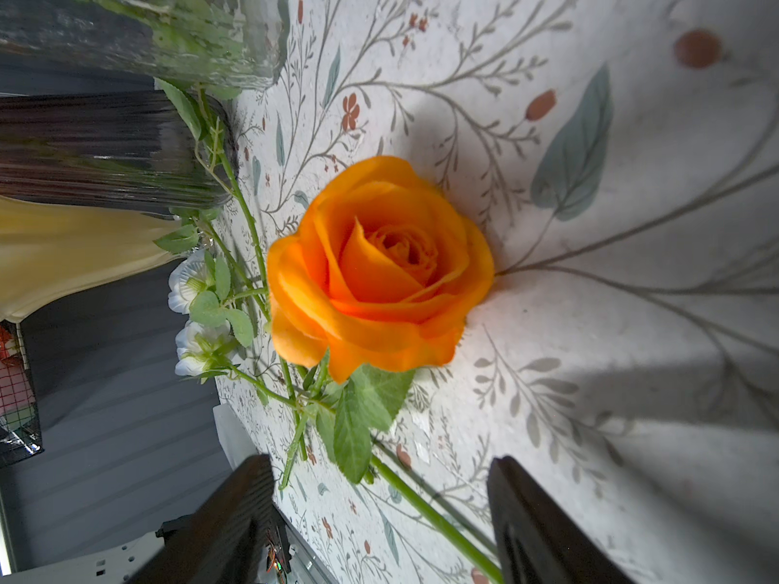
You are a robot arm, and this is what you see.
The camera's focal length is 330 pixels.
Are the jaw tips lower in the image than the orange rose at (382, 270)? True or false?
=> True.
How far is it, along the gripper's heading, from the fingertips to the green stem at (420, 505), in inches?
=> The green stem at (420, 505) is 1.4 in ahead.
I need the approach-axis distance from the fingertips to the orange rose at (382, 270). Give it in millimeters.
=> Roughly 24 mm ahead of the tips.
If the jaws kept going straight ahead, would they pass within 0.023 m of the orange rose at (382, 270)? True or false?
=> False.
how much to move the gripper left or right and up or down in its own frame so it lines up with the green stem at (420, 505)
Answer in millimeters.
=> The gripper should go 18 mm to the right and 73 mm down.
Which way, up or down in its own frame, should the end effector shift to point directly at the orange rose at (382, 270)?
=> You'd move up.
